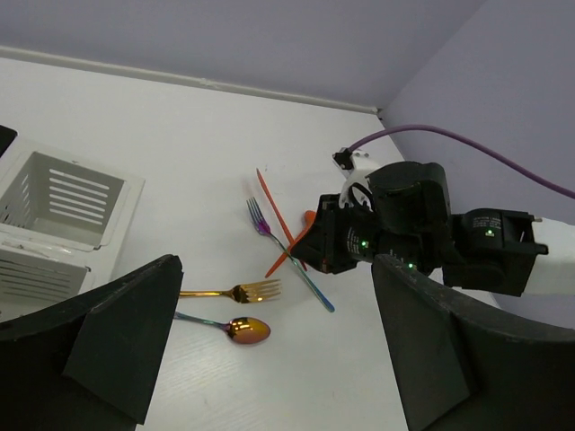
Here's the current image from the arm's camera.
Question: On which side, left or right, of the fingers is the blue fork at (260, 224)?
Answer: left

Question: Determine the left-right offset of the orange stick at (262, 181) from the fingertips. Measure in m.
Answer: 0.039 m to the left

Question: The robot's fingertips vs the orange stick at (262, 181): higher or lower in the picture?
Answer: lower

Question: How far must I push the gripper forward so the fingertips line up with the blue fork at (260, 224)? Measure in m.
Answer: about 0.254 m

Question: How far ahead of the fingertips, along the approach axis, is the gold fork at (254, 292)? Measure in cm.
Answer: about 14.2 cm

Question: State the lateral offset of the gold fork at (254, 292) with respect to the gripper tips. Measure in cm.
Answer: 4.1 cm to the left

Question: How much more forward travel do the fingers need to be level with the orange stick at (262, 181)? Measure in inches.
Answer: about 13.4 in

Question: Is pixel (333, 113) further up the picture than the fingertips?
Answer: yes

